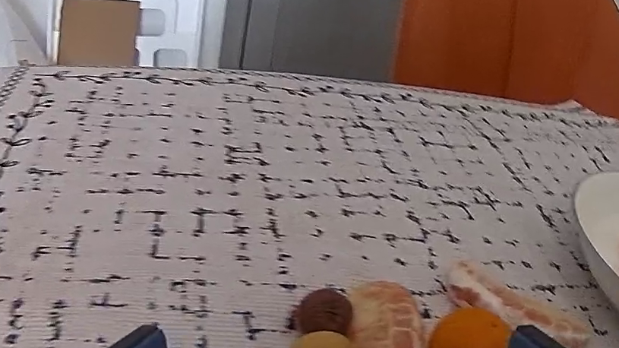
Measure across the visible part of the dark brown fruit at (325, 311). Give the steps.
Real size ≈ 2.7 cm
Edge pixels: (292, 311), (352, 312)
Apparent size = √((352 - 292)² + (312 - 311)²) = 60 px
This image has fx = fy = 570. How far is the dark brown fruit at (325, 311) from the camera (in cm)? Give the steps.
Depth = focal length × real size / apparent size = 570 × 2.7 / 60 = 25.6 cm
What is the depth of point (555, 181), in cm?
44.6
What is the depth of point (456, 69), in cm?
78.7
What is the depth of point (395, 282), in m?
0.28
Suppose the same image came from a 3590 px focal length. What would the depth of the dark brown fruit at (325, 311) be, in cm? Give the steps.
Depth = focal length × real size / apparent size = 3590 × 2.7 / 60 = 161.6 cm
